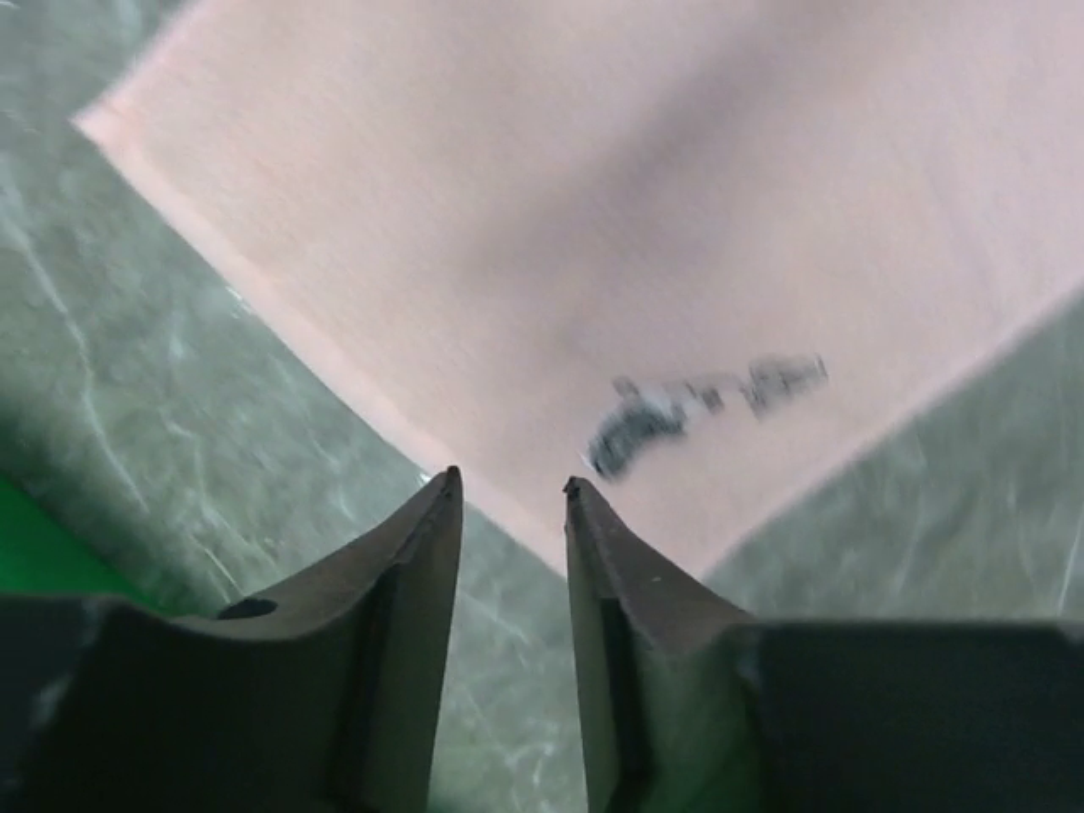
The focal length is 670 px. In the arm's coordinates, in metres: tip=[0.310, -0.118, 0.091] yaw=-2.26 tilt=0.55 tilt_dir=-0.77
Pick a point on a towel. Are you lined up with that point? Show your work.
Towel: pixel (695, 241)
Going straight down, the gripper lands at: (513, 386)
Error right in the picture ≈ 0.058 m
Error up in the picture ≈ 0.049 m
Picture right, in the arm's axes = (cos(yaw), sin(yaw)) = (cos(-2.26), sin(-2.26)) = (-0.636, -0.772)
Picture up, in the arm's axes = (-sin(yaw), cos(yaw)) = (0.772, -0.636)
Move = error right × picture right + error up × picture up = 0.058 × (-0.636, -0.772) + 0.049 × (0.772, -0.636) = (0.001, -0.076) m
Goal = tip + move = (0.310, -0.118) + (0.001, -0.076) = (0.311, -0.194) m
Length of the move = √(0.001² + (-0.076)²) = 0.076 m
Lined up (within 0.02 m)? 0.076 ≥ 0.02, so no
